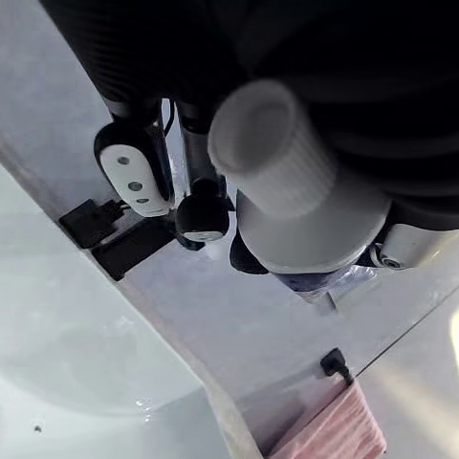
the white ribbed cap at <266, 147> width (real): 2.0 centimetres
the white ribbed cap at <266, 147> actual length: 3.0 centimetres
range to the pink cloth at <345, 430>: 61.1 centimetres
